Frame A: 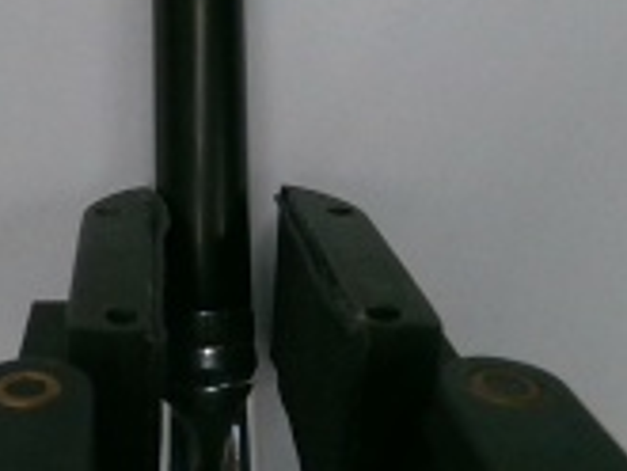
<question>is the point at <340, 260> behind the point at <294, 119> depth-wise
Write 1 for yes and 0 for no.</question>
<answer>0</answer>
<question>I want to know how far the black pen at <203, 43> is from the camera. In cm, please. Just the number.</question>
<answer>8.9</answer>
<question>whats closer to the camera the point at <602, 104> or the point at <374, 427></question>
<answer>point at <374, 427></answer>
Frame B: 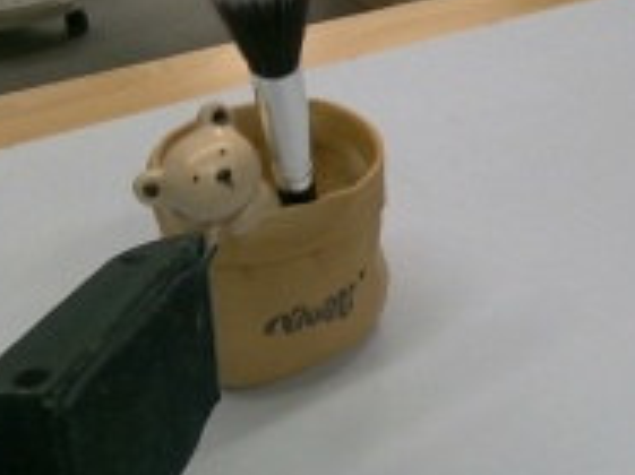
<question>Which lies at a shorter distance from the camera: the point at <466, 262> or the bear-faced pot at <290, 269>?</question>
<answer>bear-faced pot at <290, 269></answer>
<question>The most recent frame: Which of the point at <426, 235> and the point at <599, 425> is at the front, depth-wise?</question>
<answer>point at <599, 425></answer>
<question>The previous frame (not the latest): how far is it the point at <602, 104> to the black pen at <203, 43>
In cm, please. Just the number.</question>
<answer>6.1</answer>
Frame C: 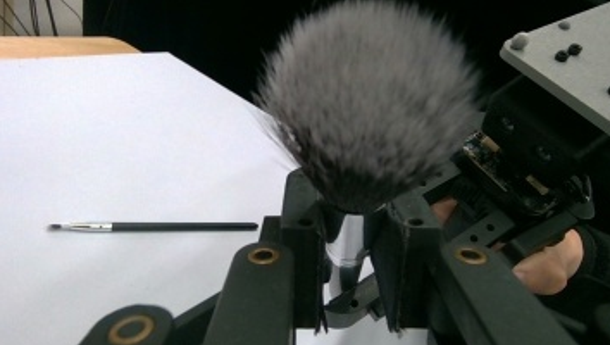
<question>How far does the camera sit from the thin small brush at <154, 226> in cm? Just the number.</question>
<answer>27.7</answer>
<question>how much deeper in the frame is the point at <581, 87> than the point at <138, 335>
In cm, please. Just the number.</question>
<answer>8.0</answer>
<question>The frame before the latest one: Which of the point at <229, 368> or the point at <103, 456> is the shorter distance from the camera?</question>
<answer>point at <103, 456></answer>
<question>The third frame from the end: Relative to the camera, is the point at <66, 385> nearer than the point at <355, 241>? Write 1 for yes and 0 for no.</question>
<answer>1</answer>
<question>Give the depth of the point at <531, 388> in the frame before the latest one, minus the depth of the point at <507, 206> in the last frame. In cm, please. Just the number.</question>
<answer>9.5</answer>
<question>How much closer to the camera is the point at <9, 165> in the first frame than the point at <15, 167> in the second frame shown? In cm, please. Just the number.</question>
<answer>27.8</answer>
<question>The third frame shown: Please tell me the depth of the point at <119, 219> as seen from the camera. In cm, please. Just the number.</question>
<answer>27.3</answer>
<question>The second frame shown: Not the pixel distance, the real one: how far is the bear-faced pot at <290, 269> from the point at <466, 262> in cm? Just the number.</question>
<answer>10.9</answer>
